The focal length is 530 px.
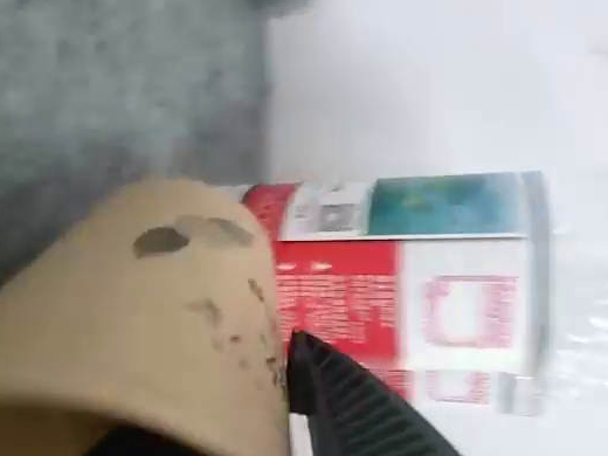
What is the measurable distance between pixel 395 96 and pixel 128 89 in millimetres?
147

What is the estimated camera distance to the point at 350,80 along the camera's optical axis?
283 millimetres

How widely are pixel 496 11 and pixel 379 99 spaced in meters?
0.072

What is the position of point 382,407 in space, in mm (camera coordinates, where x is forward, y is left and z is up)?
(98, -15, -34)

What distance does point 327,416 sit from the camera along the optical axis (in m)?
0.097

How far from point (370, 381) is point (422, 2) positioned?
22.9 cm

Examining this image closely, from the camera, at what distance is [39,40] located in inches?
5.74

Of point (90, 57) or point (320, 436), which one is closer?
point (320, 436)

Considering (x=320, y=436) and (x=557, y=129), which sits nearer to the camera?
(x=320, y=436)

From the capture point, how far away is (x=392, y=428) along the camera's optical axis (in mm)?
92

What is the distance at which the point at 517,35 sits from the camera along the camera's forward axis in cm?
26.4

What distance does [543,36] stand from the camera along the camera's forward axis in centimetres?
26.2

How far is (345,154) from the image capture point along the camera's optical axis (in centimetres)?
28.9

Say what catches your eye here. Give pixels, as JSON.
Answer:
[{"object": "paper cup", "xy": [139, 312]}, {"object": "red-and-green box", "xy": [407, 264]}]

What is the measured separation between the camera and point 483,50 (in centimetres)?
26.8

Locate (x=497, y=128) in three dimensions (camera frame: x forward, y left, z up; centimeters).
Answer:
(26.9, -9.9, 5.1)

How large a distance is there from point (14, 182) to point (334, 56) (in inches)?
7.42

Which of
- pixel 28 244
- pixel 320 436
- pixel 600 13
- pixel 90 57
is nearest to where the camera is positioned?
pixel 320 436
